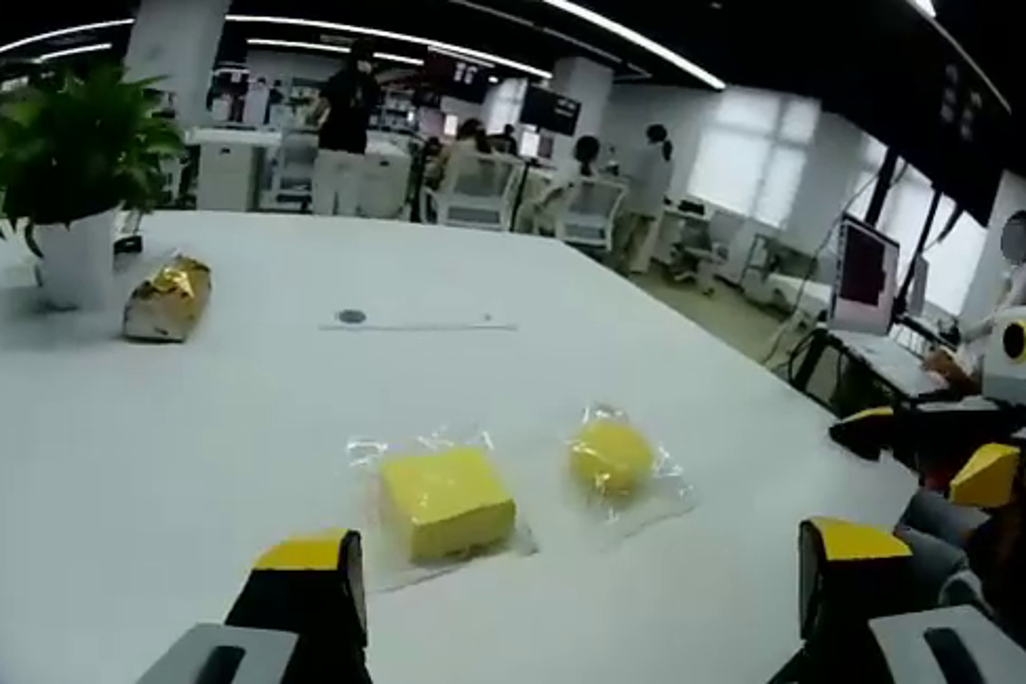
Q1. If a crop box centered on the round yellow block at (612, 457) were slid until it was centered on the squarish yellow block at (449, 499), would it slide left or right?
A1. left

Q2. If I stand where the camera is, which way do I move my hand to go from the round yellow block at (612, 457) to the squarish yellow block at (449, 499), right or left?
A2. left

